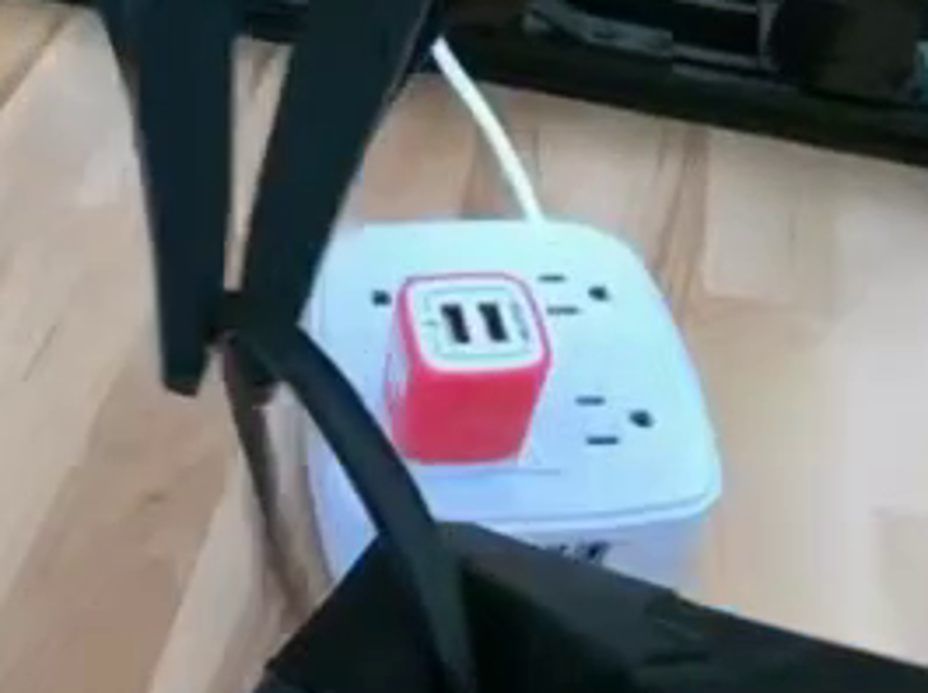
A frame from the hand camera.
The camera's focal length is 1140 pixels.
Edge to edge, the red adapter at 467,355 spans 4 cm.
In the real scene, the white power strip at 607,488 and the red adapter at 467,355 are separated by 5 cm, point to point.
